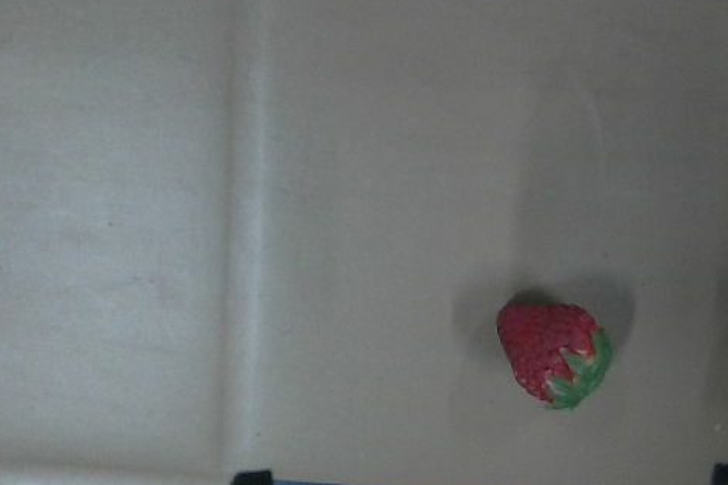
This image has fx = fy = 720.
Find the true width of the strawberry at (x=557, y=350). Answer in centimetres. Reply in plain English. To fit around the strawberry at (x=557, y=350), the fingers should spread 3.9 centimetres.
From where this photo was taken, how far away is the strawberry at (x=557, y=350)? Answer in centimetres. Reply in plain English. The estimated depth of the strawberry at (x=557, y=350) from the camera is 21.4 centimetres.
